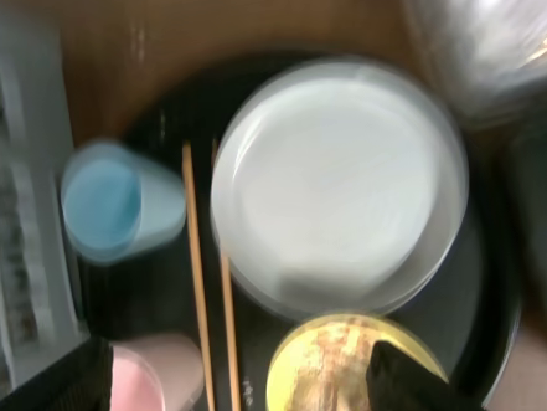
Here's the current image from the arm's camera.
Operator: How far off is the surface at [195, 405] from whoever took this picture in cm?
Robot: 35.6 cm
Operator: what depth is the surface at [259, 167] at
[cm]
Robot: 34.2 cm
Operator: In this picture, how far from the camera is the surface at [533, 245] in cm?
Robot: 28.9 cm
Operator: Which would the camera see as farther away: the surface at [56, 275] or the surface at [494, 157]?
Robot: the surface at [56, 275]
